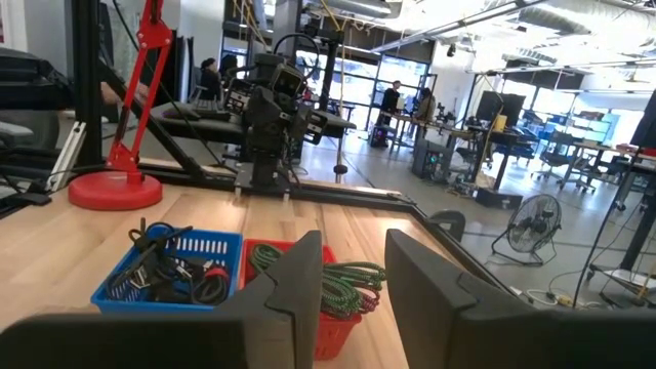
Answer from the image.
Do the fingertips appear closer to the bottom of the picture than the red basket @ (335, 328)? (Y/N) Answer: N
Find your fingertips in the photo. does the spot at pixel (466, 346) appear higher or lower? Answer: lower
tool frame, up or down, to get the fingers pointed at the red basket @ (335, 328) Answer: down
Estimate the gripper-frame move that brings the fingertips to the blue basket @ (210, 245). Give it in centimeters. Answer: 15.5 centimeters left, then 16.1 centimeters down, then 27.0 centimeters forward
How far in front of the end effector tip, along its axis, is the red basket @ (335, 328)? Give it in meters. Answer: 0.141 meters
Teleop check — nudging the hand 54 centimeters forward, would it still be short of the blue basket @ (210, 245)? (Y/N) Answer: N
